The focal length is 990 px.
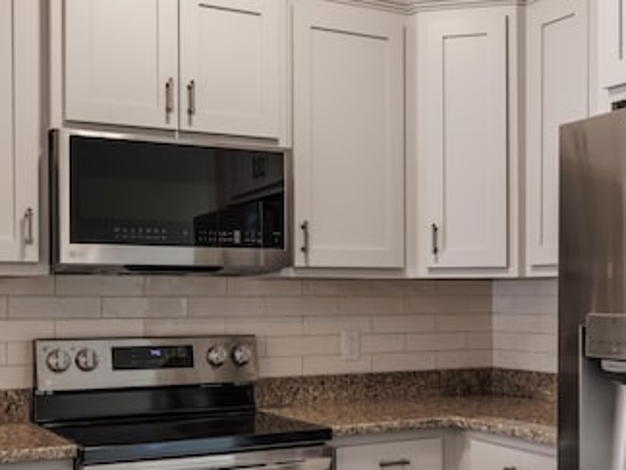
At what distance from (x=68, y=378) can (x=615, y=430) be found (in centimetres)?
170

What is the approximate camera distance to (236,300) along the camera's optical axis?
11.3 feet

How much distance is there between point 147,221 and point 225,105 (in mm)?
450

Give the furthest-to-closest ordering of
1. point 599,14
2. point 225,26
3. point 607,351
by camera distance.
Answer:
1. point 225,26
2. point 599,14
3. point 607,351

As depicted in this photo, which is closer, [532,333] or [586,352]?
[586,352]

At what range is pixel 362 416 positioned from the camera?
3.11m

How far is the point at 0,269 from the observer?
9.28ft

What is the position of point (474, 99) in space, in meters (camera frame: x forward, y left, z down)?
(3.34, -0.54, -0.45)

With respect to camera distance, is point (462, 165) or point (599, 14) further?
point (462, 165)

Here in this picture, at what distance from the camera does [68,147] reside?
2822 mm

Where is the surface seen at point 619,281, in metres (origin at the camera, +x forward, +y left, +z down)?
(2.14, -0.67, 0.10)

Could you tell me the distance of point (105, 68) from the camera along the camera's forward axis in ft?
9.66

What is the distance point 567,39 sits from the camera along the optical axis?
314cm

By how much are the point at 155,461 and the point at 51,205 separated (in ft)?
2.58

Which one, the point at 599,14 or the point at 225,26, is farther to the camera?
the point at 225,26

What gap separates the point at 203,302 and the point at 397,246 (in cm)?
68

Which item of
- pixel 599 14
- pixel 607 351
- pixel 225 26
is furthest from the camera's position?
pixel 225 26

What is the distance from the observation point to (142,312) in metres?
3.27

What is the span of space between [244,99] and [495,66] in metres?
0.86

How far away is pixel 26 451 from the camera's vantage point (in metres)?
2.51

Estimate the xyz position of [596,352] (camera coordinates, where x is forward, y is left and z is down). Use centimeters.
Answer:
(216, -63, 26)

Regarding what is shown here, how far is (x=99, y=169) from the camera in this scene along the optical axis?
9.37 feet

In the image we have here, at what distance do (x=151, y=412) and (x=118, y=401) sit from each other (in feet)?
0.36
